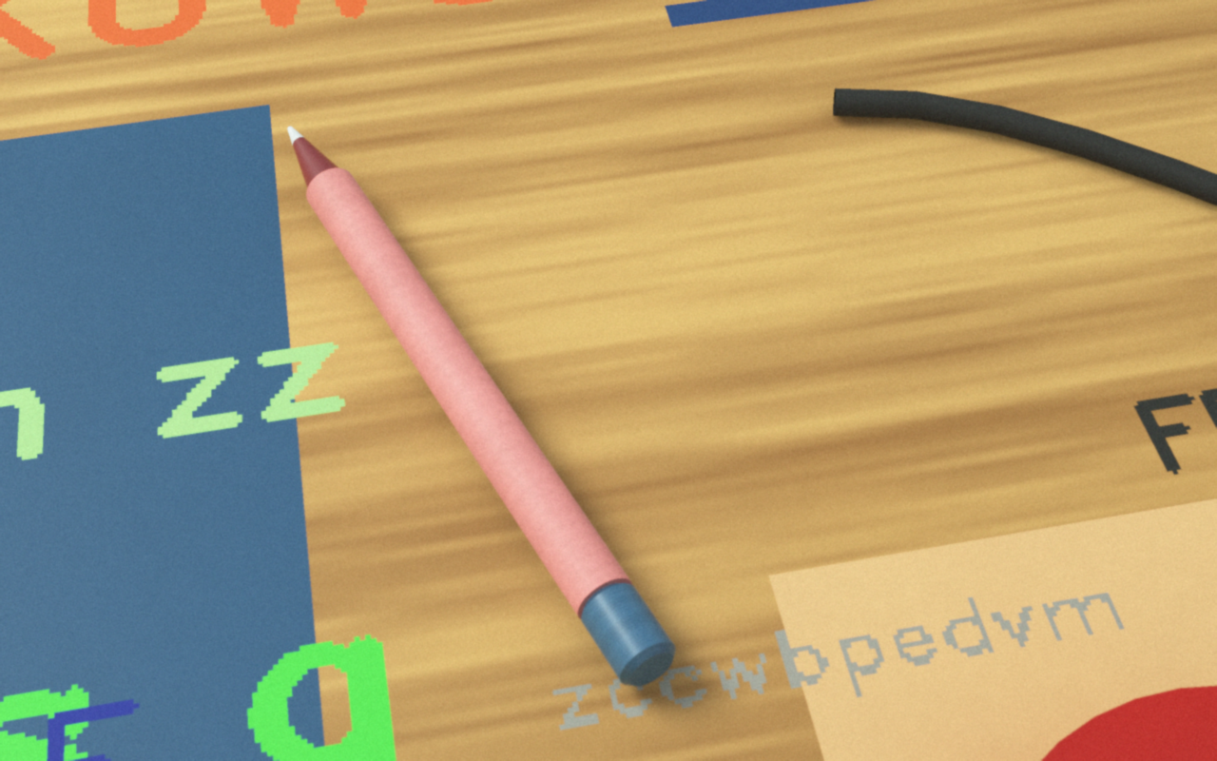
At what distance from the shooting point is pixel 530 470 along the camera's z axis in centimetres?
23.4

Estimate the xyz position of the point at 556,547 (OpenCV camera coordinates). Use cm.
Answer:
(-0.7, 2.3, 22.6)

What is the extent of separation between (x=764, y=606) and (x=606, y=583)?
0.079ft

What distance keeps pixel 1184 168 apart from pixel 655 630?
13.1 centimetres

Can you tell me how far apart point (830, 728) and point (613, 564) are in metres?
0.037

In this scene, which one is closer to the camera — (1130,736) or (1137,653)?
(1130,736)

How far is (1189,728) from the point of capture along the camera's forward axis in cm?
19.5

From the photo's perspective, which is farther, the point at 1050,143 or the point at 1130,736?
the point at 1050,143

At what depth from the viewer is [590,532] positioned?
22.8 centimetres

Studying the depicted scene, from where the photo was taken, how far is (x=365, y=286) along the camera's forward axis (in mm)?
263

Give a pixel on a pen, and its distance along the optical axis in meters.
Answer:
(490, 427), 0.239 meters

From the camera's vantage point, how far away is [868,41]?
1.014ft

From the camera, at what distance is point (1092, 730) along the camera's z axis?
7.69 inches

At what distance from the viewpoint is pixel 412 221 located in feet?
0.917

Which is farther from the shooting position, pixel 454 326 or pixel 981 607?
pixel 454 326

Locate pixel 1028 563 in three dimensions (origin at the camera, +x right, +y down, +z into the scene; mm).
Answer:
(61, 26, 233)

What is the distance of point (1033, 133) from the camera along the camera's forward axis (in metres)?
0.286
